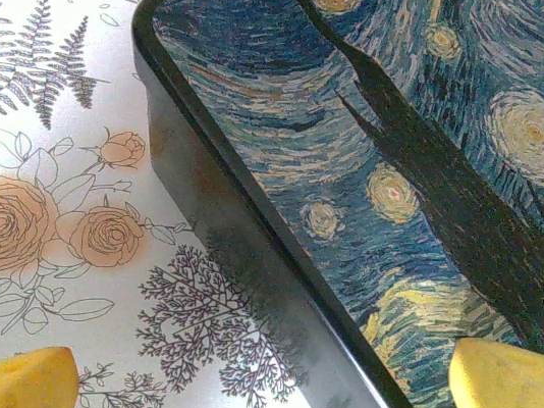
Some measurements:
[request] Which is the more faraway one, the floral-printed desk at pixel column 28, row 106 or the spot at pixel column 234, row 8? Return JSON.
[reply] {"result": "floral-printed desk at pixel column 28, row 106"}
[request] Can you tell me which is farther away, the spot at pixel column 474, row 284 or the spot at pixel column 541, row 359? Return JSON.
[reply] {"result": "spot at pixel column 474, row 284"}
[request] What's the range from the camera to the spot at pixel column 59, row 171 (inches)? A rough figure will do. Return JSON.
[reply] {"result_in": 7}
